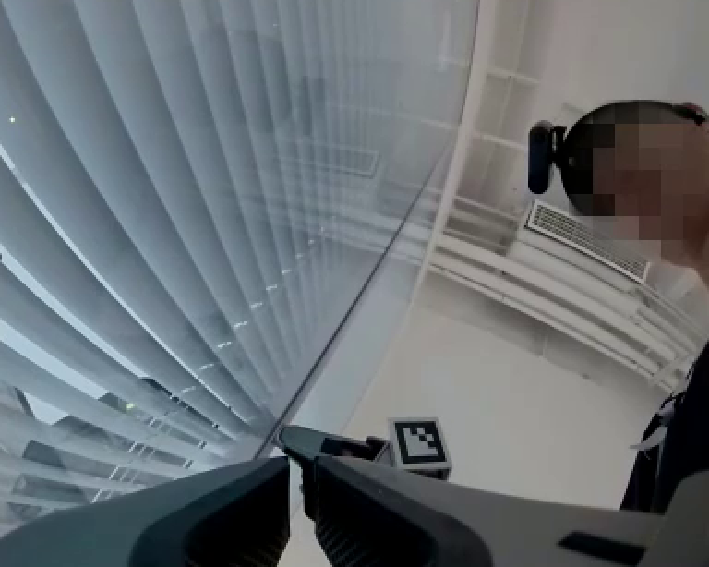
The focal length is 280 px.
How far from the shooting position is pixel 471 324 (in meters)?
1.66

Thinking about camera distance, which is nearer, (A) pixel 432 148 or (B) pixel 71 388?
(B) pixel 71 388

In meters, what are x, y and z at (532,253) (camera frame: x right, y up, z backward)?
(1.026, 0.190, -1.534)

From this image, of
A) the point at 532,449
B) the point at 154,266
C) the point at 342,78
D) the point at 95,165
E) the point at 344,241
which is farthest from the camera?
the point at 532,449

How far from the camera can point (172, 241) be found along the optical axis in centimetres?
12.3

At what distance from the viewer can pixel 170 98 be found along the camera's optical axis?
9.7 cm

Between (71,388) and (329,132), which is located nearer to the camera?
(71,388)

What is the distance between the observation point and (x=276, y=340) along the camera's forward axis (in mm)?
255

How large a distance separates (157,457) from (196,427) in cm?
3.9

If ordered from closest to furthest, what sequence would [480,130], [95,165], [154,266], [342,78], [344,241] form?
[95,165] → [154,266] → [342,78] → [344,241] → [480,130]

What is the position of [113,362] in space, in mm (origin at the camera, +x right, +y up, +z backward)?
(-120, -37, -104)

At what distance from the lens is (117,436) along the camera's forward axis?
110mm

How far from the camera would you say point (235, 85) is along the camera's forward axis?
125 mm

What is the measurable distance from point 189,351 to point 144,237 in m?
0.08

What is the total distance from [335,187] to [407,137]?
23.2 centimetres

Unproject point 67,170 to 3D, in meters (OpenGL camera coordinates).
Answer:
(-0.100, 0.046, -0.067)

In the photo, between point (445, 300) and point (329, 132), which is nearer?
point (329, 132)

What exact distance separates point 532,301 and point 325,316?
1610 millimetres

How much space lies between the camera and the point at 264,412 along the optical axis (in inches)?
11.19

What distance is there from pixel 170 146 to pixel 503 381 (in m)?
1.71

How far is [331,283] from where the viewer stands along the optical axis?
33.8 centimetres

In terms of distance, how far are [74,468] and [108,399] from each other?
0.05m

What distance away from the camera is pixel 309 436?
0.960ft
